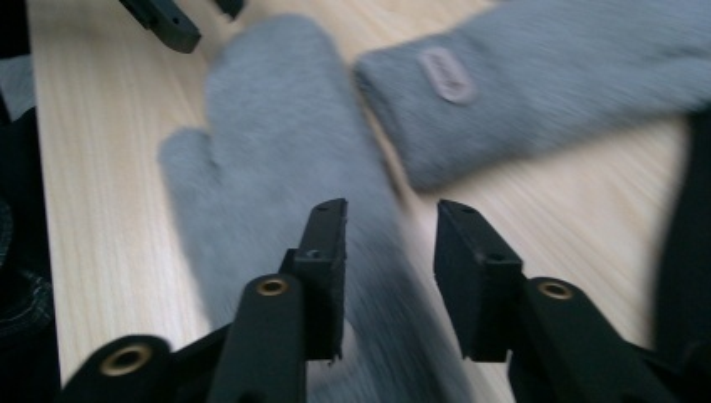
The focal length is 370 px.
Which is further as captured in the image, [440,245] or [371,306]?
[371,306]

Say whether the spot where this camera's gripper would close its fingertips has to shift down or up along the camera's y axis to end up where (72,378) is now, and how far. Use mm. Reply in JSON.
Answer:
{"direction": "down", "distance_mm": 18}

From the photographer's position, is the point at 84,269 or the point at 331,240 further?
the point at 84,269

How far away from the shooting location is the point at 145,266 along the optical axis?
17.1 cm

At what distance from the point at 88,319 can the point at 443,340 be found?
6.04 inches

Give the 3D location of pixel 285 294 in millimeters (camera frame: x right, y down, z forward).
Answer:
(-13, 17, 68)

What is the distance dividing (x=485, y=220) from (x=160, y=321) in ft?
0.472

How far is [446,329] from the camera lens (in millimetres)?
136

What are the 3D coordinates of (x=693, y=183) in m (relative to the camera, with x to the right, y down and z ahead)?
(0.153, -0.008, 0.163)

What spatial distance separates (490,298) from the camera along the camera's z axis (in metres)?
0.074

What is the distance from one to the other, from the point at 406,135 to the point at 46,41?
27.2 centimetres

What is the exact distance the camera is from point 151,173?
0.196 meters

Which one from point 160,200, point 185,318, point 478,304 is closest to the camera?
point 478,304

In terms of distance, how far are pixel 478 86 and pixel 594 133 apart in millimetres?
73

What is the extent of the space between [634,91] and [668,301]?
3.99 inches

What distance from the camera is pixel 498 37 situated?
0.182m

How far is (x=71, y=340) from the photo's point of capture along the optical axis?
0.157 m

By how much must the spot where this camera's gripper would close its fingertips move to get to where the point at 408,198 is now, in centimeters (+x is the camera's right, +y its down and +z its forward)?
(1.7, -1.0, 6.6)

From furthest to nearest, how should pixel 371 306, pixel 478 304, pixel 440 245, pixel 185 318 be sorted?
pixel 185 318 > pixel 371 306 > pixel 440 245 > pixel 478 304

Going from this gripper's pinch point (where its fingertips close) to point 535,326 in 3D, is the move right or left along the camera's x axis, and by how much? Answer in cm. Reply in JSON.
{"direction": "right", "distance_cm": 2.2}

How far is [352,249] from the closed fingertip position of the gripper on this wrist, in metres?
0.030

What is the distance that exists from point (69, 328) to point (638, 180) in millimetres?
272

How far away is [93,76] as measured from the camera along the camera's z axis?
0.235m

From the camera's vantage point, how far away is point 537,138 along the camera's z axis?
173mm

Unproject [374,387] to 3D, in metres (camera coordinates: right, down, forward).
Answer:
(0.007, 0.061, 0.120)

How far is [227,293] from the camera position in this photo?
0.144m

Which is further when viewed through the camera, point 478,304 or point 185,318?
point 185,318
